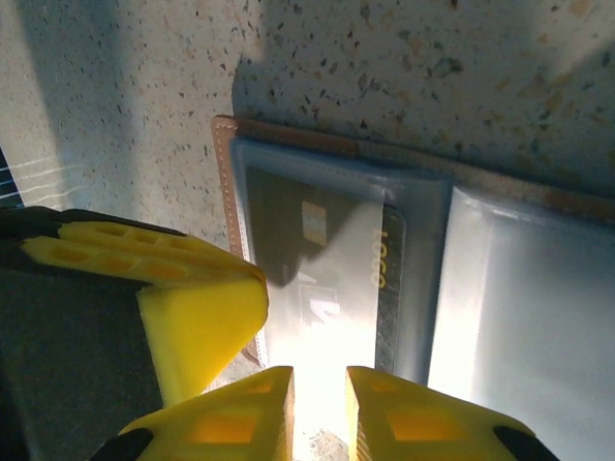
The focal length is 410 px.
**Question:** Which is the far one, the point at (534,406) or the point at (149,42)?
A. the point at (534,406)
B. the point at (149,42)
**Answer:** B

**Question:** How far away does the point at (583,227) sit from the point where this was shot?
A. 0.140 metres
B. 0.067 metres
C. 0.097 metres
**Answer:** B

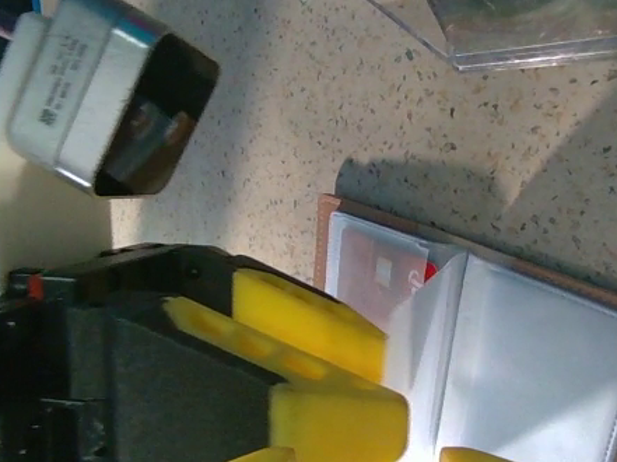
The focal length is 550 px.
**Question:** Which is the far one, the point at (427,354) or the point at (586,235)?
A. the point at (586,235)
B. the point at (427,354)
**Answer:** B

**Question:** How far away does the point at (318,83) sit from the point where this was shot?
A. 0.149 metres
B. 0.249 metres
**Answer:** B

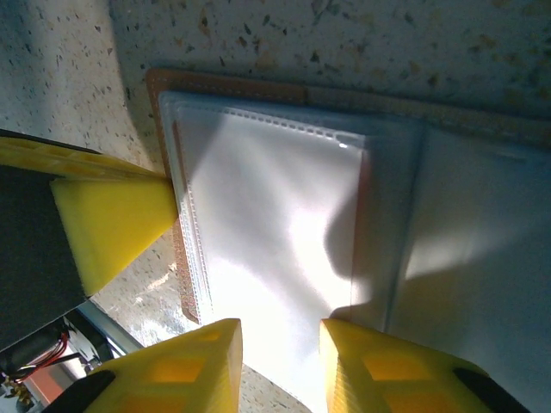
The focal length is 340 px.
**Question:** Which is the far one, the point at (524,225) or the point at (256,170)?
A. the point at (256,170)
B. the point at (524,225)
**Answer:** A

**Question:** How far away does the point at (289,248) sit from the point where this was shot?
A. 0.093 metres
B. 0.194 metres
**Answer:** A

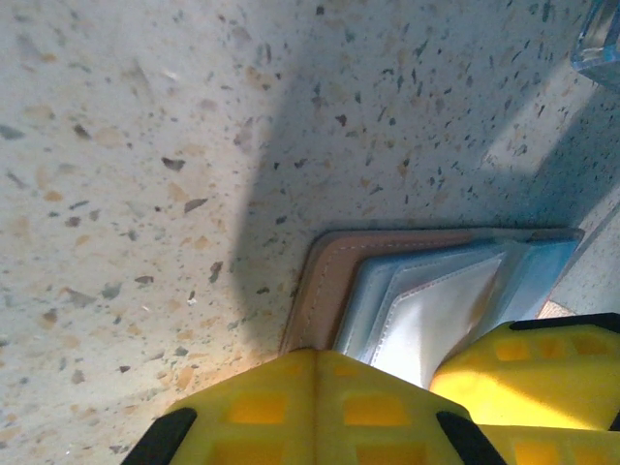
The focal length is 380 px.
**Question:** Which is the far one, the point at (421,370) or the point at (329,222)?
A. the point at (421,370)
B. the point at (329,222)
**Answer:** A

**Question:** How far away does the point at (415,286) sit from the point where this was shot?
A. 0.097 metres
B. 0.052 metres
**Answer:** A

